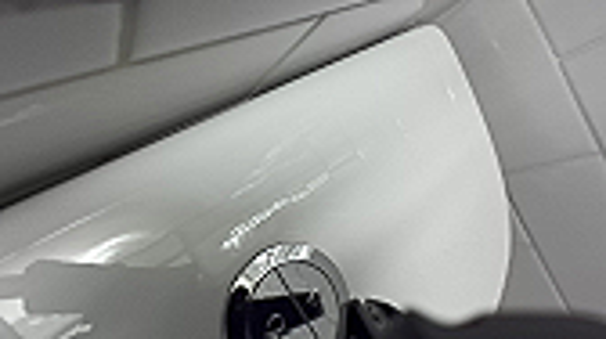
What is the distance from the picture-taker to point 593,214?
0.264 m

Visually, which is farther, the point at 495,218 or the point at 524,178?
the point at 524,178

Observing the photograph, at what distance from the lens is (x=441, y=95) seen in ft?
0.851

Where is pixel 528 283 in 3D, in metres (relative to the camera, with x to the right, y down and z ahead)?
(0.229, 0.104, 0.320)

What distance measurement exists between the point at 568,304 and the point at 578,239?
0.226 ft

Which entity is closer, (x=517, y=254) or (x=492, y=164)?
(x=492, y=164)

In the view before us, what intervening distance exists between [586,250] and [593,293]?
41mm

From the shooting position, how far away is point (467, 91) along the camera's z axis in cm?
26.2

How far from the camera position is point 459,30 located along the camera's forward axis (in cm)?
29.6

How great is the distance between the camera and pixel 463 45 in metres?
0.298

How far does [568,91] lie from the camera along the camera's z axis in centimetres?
25.2

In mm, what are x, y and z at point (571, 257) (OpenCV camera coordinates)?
(244, 71, 287)

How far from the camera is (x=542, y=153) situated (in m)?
0.278

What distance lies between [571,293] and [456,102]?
21.1cm

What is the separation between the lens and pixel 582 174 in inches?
10.29

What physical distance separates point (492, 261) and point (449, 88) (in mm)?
137

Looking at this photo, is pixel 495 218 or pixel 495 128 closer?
pixel 495 218
